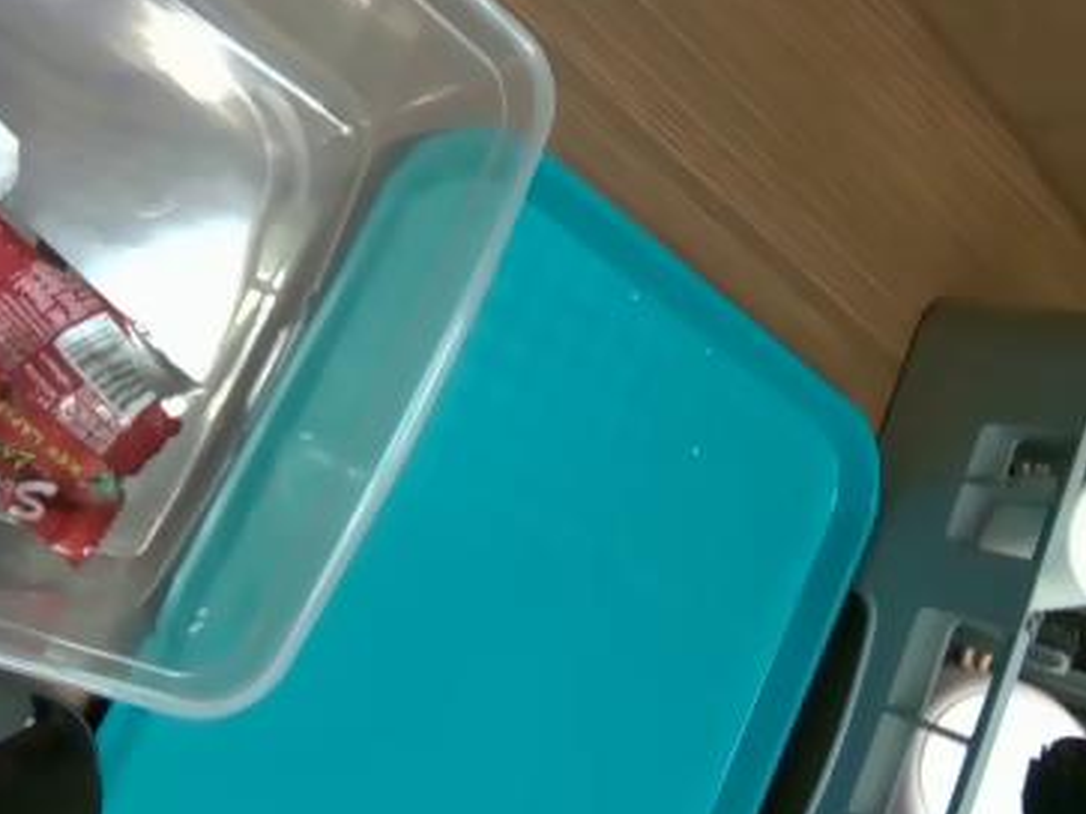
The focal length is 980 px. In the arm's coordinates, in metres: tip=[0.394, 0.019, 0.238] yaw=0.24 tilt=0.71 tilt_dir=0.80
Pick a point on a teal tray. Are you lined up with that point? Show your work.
Teal tray: at (474, 800)
Where the gripper would land if it went straight down: (105, 481)
Offset right in the picture ≈ 0.134 m
Offset up in the picture ≈ -0.143 m
Picture right, in the arm's axes = (cos(yaw), sin(yaw)) = (cos(0.24), sin(0.24)) = (0.971, 0.238)
Picture up, in the arm's axes = (-sin(yaw), cos(yaw)) = (-0.238, 0.971)
Move = offset right * picture right + offset up * picture up = 0.134 * (0.971, 0.238) + (-0.143) * (-0.238, 0.971) = (0.164, -0.107) m
Goal = tip + move = (0.394, 0.019) + (0.164, -0.107) = (0.558, -0.088) m
Distance to move = sqrt(0.164^2 + (-0.107)^2) = 0.196 m
Lined up (within 0.02 m)? 0.196 >= 0.02, so no
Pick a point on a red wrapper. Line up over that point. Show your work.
Red wrapper: at (34, 366)
Where the gripper would land if it went straight down: (105, 481)
Offset right in the picture ≈ -0.017 m
Offset up in the picture ≈ 0.032 m
Picture right, in the arm's axes = (cos(yaw), sin(yaw)) = (cos(0.24), sin(0.24)) = (0.971, 0.238)
Picture up, in the arm's axes = (-sin(yaw), cos(yaw)) = (-0.238, 0.971)
Move = offset right * picture right + offset up * picture up = -0.017 * (0.971, 0.238) + 0.032 * (-0.238, 0.971) = (-0.024, 0.027) m
Goal = tip + move = (0.394, 0.019) + (-0.024, 0.027) = (0.370, 0.046) m
Distance to move = sqrt((-0.024)^2 + 0.027^2) = 0.036 m
Already lined up (within 0.02 m)? 0.036 >= 0.02, so no
